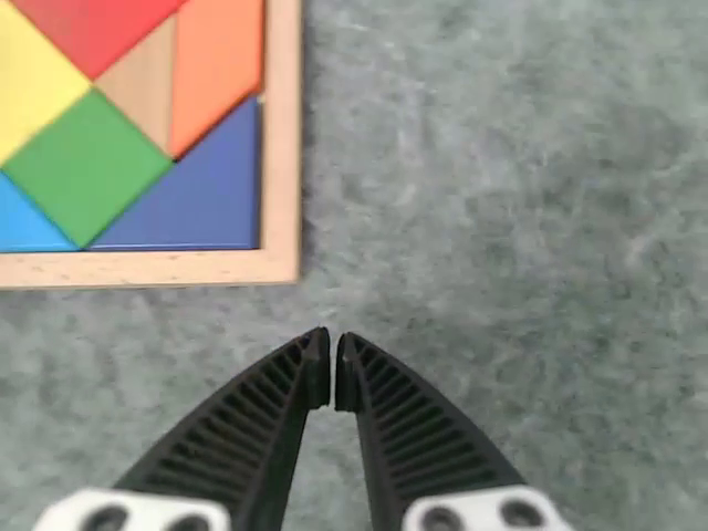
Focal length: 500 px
Operator: Is it more than 10in from the camera to point [341, 441]? Write 1 for yes and 0 for no.
Robot: 0
Operator: How far away does point [173, 329] sit from the point where this was shot (inches)? Just the number.
Robot: 6.2
Operator: i need the depth for point [180, 104]
I need it in inches. Just the number.
Robot: 6.3
Operator: Does point [227, 69] fall at a range of less than 5in from the camera? Write 1 for yes and 0 for no.
Robot: 0
Operator: Quick one: depth of point [467, 342] (inches)? Just the number.
Robot: 6.2
